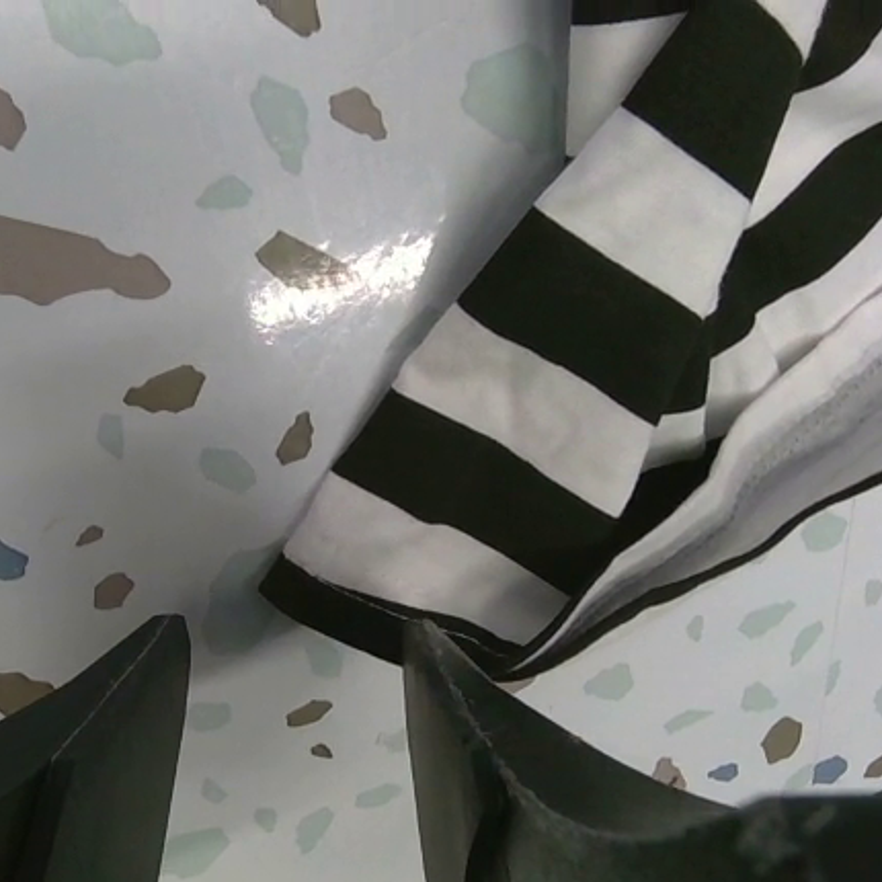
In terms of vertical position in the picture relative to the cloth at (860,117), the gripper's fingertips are further down.
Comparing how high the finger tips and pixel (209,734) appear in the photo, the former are higher.
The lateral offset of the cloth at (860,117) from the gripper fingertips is 10.9 centimeters right.
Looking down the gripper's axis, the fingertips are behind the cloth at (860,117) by 7.4 centimeters.
